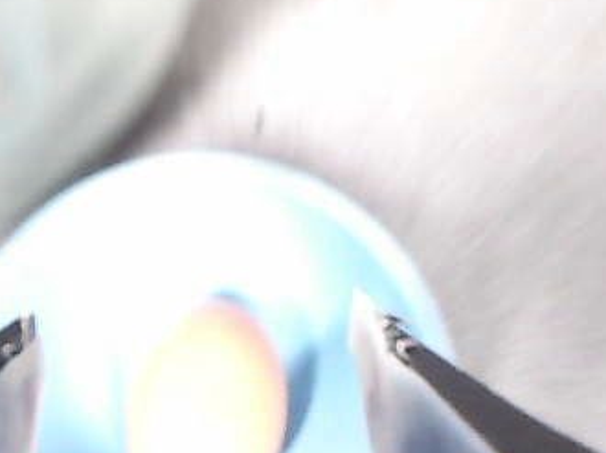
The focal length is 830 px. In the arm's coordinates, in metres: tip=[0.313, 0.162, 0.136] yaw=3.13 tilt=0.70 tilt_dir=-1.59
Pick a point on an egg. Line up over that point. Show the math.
Egg: pixel (210, 413)
Spot straight below the gripper: (199, 379)
Offset right in the picture ≈ 0.003 m
Offset up in the picture ≈ -0.008 m
Picture right, in the arm's axes = (cos(yaw), sin(yaw)) = (cos(3.13), sin(3.13)) = (-1.000, 0.012)
Picture up, in the arm's axes = (-sin(yaw), cos(yaw)) = (-0.012, -1.000)
Move = offset right * picture right + offset up * picture up = 0.003 * (-1.000, 0.012) + (-0.008) * (-0.012, -1.000) = (-0.003, 0.008) m
New position = tip + move = (0.313, 0.162) + (-0.003, 0.008) = (0.310, 0.170) m
Distance to move = sqrt((-0.003)^2 + 0.008^2) = 0.009 m
Already lined up (within 0.02 m)? 0.009 < 0.02, so yes
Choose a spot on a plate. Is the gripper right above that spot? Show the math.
Plate: pixel (63, 270)
Spot straight below the gripper: (199, 379)
Offset right in the picture ≈ -0.037 m
Offset up in the picture ≈ 0.028 m
Picture right, in the arm's axes = (cos(yaw), sin(yaw)) = (cos(3.13), sin(3.13)) = (-1.000, 0.012)
Picture up, in the arm's axes = (-sin(yaw), cos(yaw)) = (-0.012, -1.000)
Move = offset right * picture right + offset up * picture up = -0.037 * (-1.000, 0.012) + 0.028 * (-0.012, -1.000) = (0.037, -0.028) m
New position = tip + move = (0.313, 0.162) + (0.037, -0.028) = (0.350, 0.134) m
Distance to move = sqrt(0.037^2 + (-0.028)^2) = 0.046 m
Lined up (within 0.02 m)? 0.046 >= 0.02, so no
